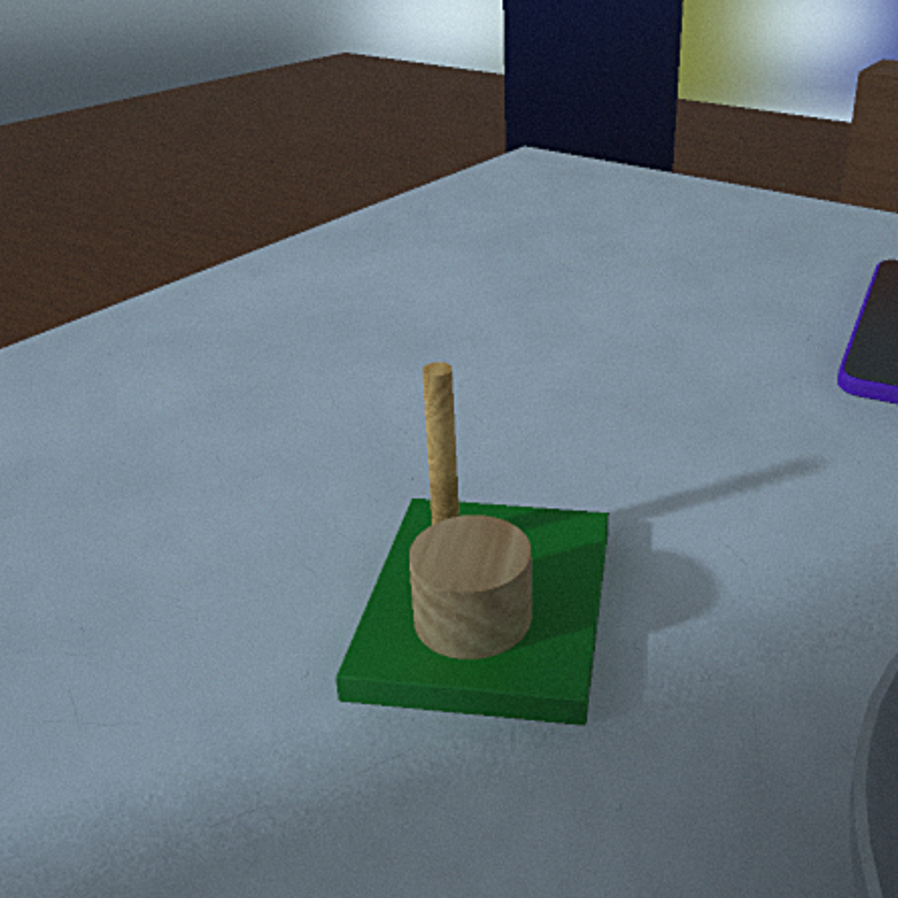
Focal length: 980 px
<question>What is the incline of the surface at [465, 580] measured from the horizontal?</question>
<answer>0°</answer>
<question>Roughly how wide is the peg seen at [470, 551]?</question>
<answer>33mm</answer>
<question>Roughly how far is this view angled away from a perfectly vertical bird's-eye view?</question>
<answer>58°</answer>
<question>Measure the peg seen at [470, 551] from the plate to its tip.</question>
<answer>23mm</answer>
